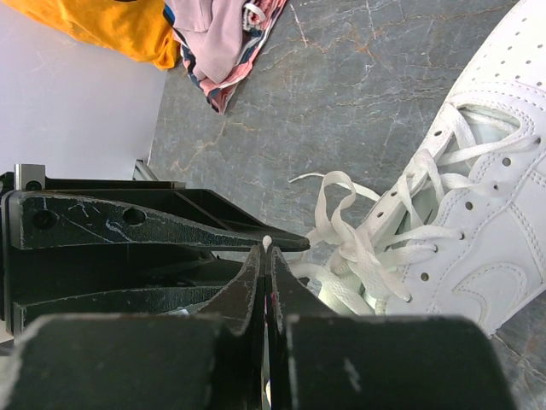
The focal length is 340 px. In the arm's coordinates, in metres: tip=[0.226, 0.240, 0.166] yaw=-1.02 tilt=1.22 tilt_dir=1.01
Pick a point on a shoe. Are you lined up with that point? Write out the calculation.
Shoe: pixel (452, 241)
Going straight down, the gripper lands at: (330, 252)
Error right in the image ~ 0.053 m
Error up in the image ~ 0.005 m
Image right, in the arm's axes = (cos(yaw), sin(yaw)) = (cos(-1.02), sin(-1.02)) = (0.523, -0.852)
Image up, in the arm's axes = (-sin(yaw), cos(yaw)) = (0.852, 0.523)
Move = error right * image right + error up * image up = 0.053 * (0.523, -0.852) + 0.005 * (0.852, 0.523) = (0.032, -0.043) m
New position = tip + move = (0.226, 0.240) + (0.032, -0.043) = (0.258, 0.197) m
Length of the move = sqrt(0.032**2 + (-0.043)**2) = 0.054 m
Lined up (within 0.02 m)? 0.054 >= 0.02, so no
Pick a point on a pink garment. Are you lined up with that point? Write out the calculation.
Pink garment: pixel (209, 25)
Going straight down, the gripper lands at: (330, 252)
Error right in the image ~ -0.248 m
Error up in the image ~ 0.303 m
Image right, in the arm's axes = (cos(yaw), sin(yaw)) = (cos(-1.02), sin(-1.02)) = (0.523, -0.852)
Image up, in the arm's axes = (-sin(yaw), cos(yaw)) = (0.852, 0.523)
Move = error right * image right + error up * image up = -0.248 * (0.523, -0.852) + 0.303 * (0.852, 0.523) = (0.128, 0.370) m
New position = tip + move = (0.226, 0.240) + (0.128, 0.370) = (0.354, 0.610) m
Length of the move = sqrt(0.128**2 + 0.370**2) = 0.392 m
Lined up (within 0.02 m)? 0.392 >= 0.02, so no
